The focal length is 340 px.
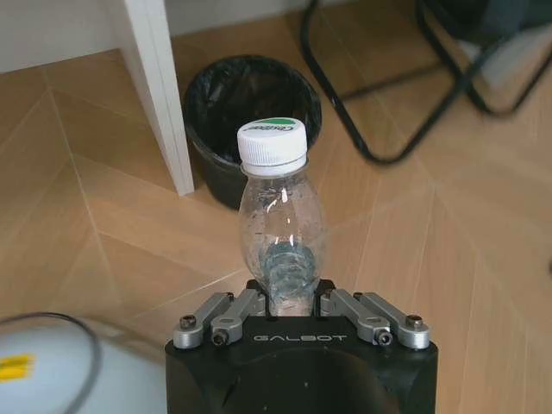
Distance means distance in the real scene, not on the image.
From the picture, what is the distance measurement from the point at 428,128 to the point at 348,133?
23.4 cm

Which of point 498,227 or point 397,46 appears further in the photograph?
point 397,46

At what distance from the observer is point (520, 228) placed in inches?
35.12

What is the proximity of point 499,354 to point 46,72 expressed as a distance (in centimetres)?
128.6

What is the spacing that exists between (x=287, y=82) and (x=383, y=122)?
425 millimetres

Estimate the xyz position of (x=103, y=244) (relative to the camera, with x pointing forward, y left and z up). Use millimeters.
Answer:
(719, 359, -74)

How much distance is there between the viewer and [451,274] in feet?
2.69

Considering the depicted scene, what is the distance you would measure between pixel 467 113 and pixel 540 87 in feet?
1.02

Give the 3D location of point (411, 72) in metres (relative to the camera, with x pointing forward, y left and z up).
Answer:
(1.030, -0.432, 0.426)

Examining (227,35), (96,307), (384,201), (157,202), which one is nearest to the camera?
(96,307)

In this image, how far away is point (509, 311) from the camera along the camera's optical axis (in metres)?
0.81

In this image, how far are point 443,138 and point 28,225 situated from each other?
3.491 ft

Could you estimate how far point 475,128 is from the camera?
98.7 cm

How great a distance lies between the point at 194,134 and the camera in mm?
537

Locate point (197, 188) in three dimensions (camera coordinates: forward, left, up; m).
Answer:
(0.795, 0.173, 0.051)

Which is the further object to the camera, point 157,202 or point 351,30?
point 351,30

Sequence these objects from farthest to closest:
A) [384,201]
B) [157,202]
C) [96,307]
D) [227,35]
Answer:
[227,35], [384,201], [157,202], [96,307]

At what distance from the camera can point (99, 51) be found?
2.872ft

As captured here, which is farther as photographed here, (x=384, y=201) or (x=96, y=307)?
(x=384, y=201)

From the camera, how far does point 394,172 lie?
35.11 inches

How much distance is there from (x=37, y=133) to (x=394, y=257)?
35.11 inches

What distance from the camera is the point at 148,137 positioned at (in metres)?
0.82

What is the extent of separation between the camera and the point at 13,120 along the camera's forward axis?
779mm
